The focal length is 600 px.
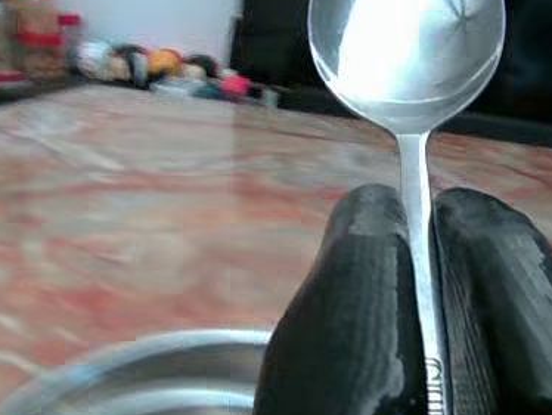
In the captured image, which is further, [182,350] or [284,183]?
[284,183]

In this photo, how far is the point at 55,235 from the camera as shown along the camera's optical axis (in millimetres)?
442

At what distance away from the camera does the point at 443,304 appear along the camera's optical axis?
0.08m

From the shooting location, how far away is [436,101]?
12.2 centimetres

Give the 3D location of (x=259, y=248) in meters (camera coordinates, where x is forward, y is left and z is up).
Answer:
(0.439, 0.012, -0.031)

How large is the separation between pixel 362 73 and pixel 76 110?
0.77 metres

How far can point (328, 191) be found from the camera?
22.60 inches

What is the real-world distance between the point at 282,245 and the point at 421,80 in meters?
0.33

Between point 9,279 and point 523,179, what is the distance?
0.55m

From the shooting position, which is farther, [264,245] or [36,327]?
[264,245]

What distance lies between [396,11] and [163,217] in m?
0.38

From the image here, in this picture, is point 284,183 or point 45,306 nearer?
point 45,306

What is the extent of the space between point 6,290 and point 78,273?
1.68 inches

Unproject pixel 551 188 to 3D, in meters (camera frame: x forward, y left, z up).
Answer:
(0.655, -0.312, 0.021)

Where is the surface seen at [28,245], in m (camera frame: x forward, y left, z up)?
(0.424, 0.168, -0.027)

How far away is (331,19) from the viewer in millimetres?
127

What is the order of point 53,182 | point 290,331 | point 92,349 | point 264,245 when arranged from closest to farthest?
point 290,331 → point 92,349 → point 264,245 → point 53,182

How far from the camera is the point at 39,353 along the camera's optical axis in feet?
1.01

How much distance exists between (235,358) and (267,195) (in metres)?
0.32

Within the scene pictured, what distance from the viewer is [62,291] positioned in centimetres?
36.8

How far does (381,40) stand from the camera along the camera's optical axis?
0.402ft

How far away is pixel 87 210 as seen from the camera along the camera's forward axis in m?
0.49

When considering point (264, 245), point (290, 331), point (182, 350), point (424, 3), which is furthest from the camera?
point (264, 245)
